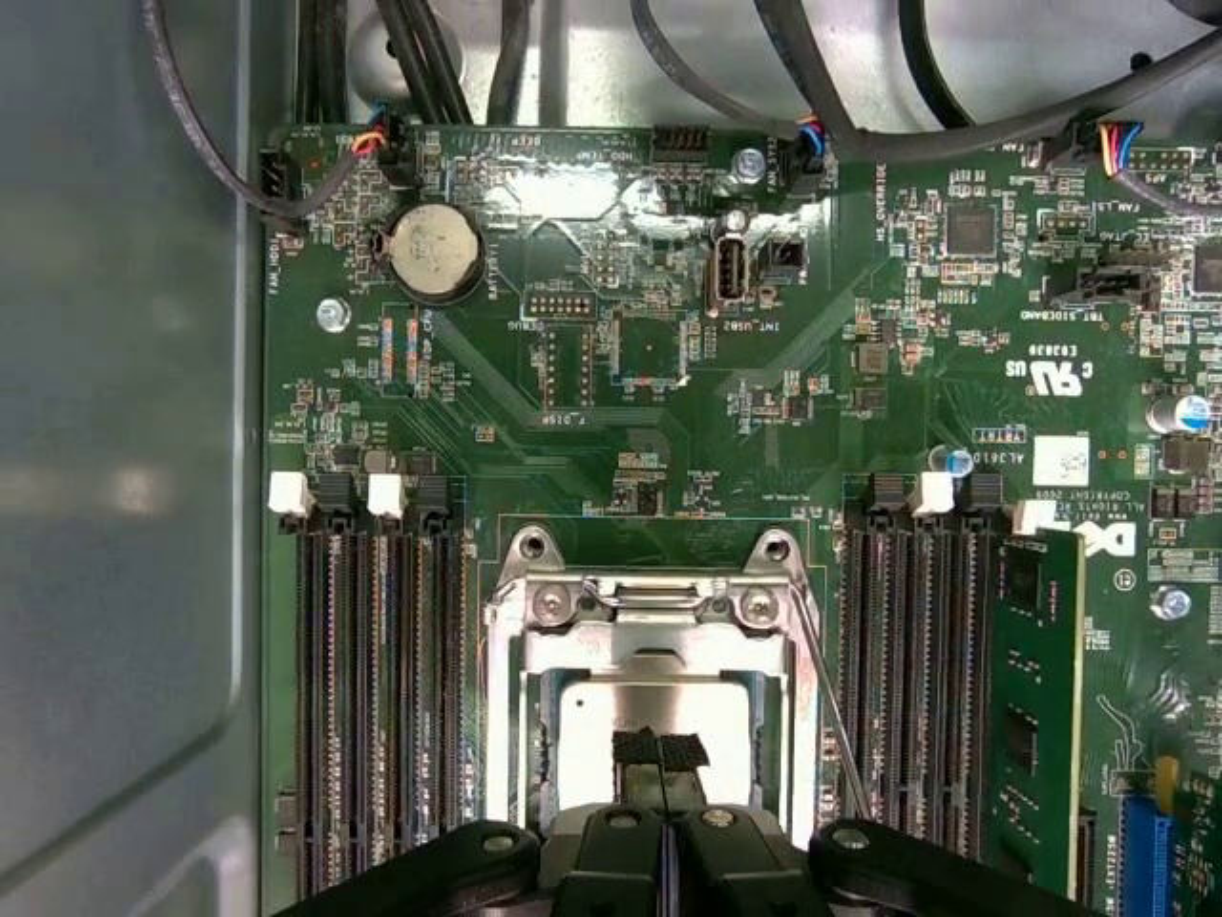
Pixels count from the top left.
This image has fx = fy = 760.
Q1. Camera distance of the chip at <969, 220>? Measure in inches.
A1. 7 inches

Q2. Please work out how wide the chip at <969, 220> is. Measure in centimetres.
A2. 1 centimetre

